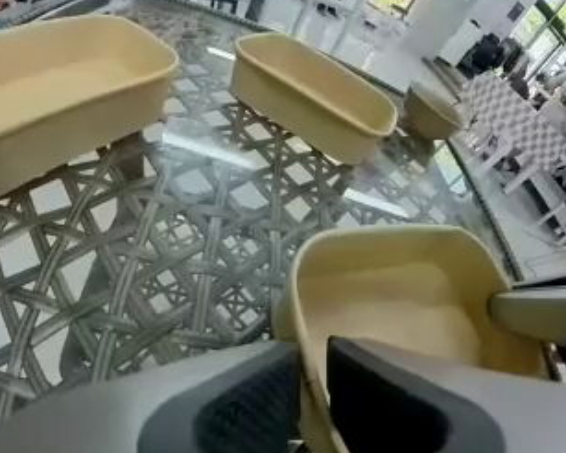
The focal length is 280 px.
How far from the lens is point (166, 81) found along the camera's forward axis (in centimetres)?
16.4

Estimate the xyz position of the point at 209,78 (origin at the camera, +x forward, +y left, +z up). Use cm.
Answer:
(27.3, 8.2, 15.8)

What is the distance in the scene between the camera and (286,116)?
0.24 meters

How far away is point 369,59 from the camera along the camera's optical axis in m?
2.96

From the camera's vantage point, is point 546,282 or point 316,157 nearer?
point 546,282

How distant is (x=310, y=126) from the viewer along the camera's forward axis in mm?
239

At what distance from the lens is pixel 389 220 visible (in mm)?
254

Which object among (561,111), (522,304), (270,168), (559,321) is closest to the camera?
(559,321)

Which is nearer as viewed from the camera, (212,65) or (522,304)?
(522,304)

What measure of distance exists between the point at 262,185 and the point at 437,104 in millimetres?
365

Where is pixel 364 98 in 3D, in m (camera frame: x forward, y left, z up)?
(0.290, -0.092, 0.147)

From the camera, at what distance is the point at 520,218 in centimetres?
199.1

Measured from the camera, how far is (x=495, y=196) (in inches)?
79.50

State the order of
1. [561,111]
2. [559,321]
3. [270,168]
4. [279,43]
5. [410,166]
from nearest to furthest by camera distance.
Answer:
[559,321] → [270,168] → [279,43] → [410,166] → [561,111]

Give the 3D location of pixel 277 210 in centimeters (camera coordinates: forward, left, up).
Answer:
(21.1, 0.4, 1.2)

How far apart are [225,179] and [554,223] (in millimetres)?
3637

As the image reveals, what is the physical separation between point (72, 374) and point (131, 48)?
23.2 centimetres

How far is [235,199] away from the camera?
0.665 feet

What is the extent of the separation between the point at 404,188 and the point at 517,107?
2.37 m

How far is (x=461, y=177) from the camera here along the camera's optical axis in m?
0.36

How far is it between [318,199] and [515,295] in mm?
164

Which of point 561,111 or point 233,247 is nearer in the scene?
point 233,247

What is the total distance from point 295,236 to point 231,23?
0.38m
